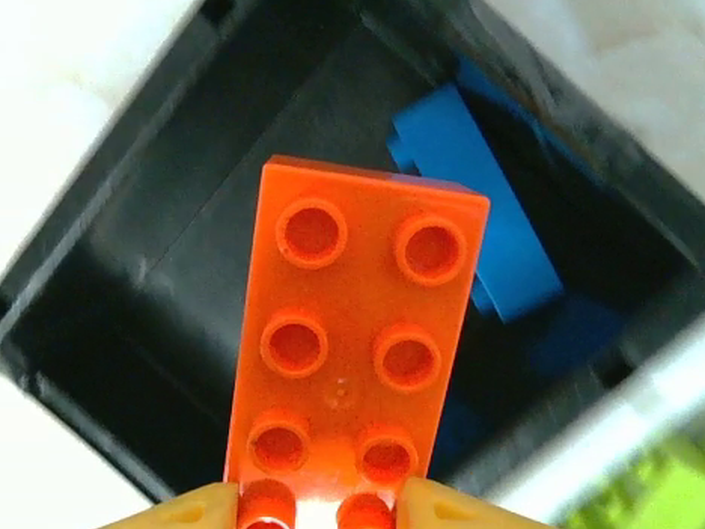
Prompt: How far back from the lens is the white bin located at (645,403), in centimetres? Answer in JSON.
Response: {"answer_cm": 20.3}

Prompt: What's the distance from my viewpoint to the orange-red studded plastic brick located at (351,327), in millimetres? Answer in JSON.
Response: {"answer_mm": 86}

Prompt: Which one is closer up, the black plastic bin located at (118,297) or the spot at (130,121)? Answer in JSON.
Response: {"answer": "spot at (130,121)"}

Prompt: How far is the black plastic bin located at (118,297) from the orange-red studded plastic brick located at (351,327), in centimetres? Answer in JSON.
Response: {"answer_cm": 14.5}

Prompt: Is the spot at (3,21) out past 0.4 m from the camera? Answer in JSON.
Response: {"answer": false}

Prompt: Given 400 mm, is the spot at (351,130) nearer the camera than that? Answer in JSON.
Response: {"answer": true}

